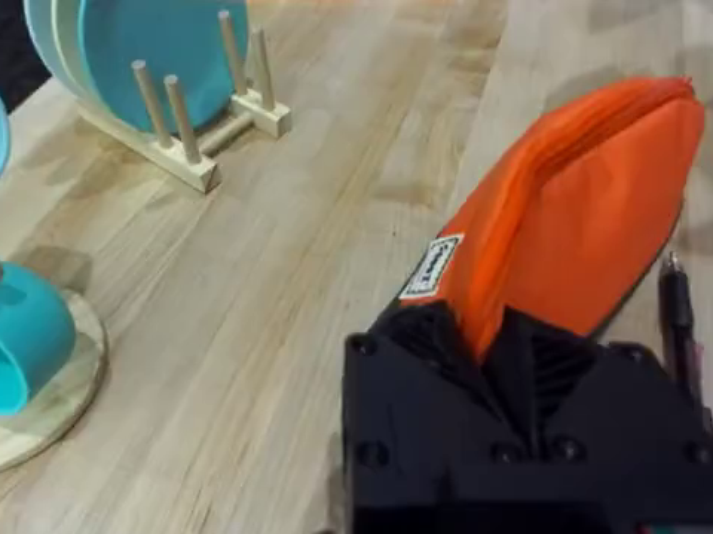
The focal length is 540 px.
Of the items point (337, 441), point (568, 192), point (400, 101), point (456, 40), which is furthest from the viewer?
point (456, 40)

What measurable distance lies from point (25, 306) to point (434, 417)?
0.495 ft

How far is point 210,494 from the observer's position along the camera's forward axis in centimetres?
22.8

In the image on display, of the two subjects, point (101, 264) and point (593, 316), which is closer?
point (593, 316)

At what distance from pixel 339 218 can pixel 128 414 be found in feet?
0.52

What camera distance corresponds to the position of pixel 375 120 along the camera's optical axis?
37.8cm

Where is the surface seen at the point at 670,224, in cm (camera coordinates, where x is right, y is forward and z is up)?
(14.2, 25.2, 1.9)

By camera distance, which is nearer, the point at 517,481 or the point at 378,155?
the point at 517,481

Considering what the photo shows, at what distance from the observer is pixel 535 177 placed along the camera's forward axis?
8.19 inches

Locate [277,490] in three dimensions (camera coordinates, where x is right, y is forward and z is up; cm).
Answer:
(-3.4, 23.0, -9.6)

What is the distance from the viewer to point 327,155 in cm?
35.7

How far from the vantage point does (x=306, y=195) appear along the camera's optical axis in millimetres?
335

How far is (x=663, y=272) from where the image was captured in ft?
0.98

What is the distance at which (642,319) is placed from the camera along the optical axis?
11.24 inches

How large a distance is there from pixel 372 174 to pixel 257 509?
0.684 ft

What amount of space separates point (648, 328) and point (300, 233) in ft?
0.63

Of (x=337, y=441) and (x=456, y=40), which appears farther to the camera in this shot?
(x=456, y=40)

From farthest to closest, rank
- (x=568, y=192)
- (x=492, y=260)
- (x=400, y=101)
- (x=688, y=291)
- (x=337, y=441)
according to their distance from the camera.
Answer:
(x=400, y=101)
(x=688, y=291)
(x=337, y=441)
(x=568, y=192)
(x=492, y=260)

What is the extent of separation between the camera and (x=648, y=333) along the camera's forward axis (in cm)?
28.1

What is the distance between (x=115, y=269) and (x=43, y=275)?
40 millimetres

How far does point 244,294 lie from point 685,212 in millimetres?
263

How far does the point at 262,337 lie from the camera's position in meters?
0.27

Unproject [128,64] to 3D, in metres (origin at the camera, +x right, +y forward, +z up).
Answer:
(-0.129, 0.302, 0.115)
